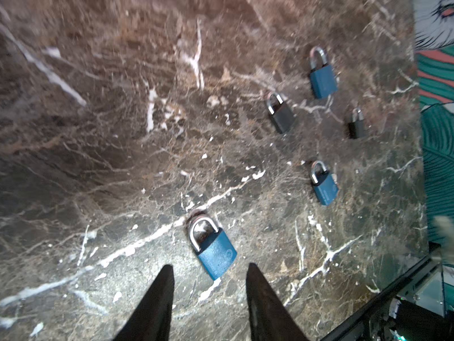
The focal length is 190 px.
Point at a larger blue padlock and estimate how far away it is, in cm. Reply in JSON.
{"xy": [215, 251], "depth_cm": 19.6}
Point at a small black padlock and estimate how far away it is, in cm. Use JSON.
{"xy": [281, 115], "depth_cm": 25.0}
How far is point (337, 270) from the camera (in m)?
0.314
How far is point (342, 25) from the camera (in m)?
0.337
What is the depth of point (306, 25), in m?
0.293
